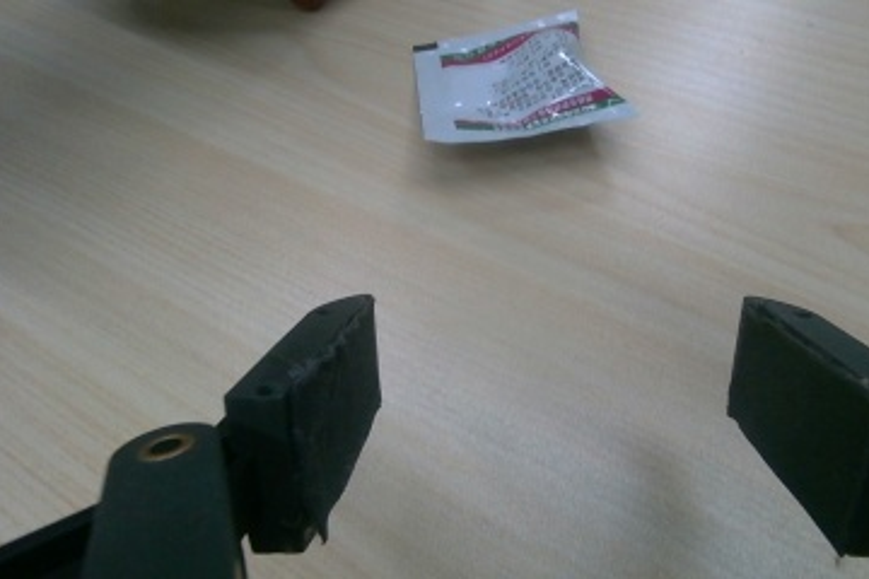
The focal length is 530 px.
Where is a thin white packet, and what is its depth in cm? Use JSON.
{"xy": [508, 85], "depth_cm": 19.1}
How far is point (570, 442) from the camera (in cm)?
12.8
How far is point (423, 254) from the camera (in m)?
0.16
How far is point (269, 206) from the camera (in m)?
0.17
